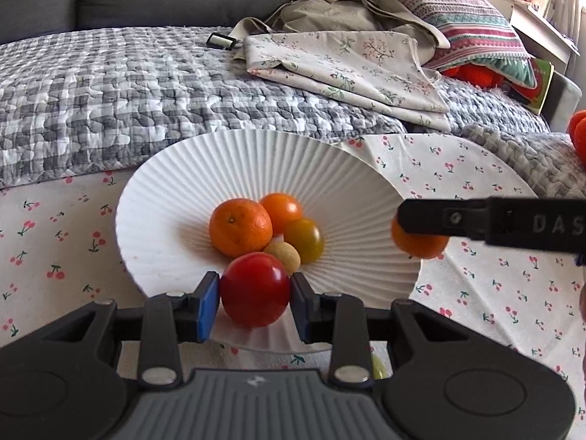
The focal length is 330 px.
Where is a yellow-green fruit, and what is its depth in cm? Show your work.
Position in the image: (304, 240)
Edge pixels: (291, 221), (319, 258)
Size in pixels = √((319 - 291)² + (258 - 221)²) = 46 px
Actual size ≈ 3.3 cm
Depth = focal length × actual size / size in pixels = 330 × 3.3 / 46 = 23.7 cm
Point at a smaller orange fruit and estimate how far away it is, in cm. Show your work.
Position in the image: (282, 207)
Edge pixels: (275, 192), (288, 224)
Size in pixels = √((288 - 275)² + (224 - 192)²) = 35 px
Actual size ≈ 2.7 cm
Depth = focal length × actual size / size in pixels = 330 × 2.7 / 35 = 25.5 cm
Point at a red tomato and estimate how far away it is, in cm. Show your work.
Position in the image: (255, 288)
Edge pixels: (254, 252), (254, 328)
Size in pixels = 328 - 252 = 76 px
Actual size ≈ 3.5 cm
Depth = focal length × actual size / size in pixels = 330 × 3.5 / 76 = 15.2 cm
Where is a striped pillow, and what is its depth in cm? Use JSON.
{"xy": [457, 21], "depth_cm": 49.1}
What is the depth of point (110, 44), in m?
0.501
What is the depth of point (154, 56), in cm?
41.7
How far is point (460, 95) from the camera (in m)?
0.485
